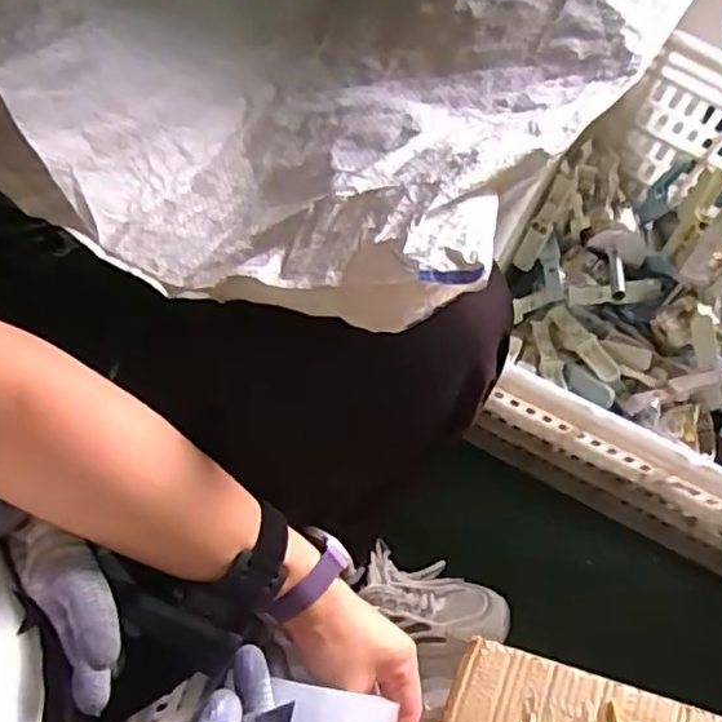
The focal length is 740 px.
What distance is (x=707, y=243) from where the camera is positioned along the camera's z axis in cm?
68.1

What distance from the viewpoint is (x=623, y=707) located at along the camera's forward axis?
486mm

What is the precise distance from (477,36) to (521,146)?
0.656 feet

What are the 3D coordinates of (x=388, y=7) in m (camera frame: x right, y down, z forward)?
(0.025, -0.284, 0.638)

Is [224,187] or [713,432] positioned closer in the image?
[224,187]

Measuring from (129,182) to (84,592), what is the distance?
0.276 metres

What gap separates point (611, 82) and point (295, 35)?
30.3 cm

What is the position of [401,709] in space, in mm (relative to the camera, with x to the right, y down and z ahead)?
(27, 229, 460)

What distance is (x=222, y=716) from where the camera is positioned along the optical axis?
0.384m

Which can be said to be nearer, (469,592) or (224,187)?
(224,187)

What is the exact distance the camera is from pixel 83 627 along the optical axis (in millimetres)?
372

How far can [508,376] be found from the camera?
569 millimetres

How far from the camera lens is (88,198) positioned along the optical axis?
1.629 ft

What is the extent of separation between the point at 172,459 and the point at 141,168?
23.1 centimetres

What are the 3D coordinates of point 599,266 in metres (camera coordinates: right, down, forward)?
(0.241, -0.090, 0.737)

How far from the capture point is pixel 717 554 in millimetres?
753

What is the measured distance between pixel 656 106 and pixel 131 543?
61.4 cm

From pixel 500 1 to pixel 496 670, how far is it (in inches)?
19.22

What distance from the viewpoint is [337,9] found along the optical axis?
2.173ft

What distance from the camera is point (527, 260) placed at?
748mm
